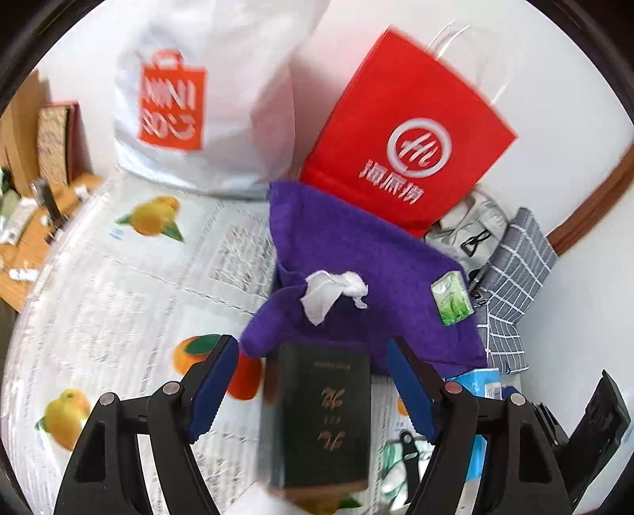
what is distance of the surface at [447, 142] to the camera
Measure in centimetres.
about 25.0 centimetres
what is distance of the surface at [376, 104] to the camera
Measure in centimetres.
about 23.1 centimetres
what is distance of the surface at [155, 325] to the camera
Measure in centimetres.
about 18.4 centimetres
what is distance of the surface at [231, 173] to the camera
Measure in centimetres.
about 25.6 centimetres
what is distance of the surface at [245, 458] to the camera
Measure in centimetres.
about 15.9 centimetres
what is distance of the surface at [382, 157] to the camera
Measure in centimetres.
about 28.9 centimetres
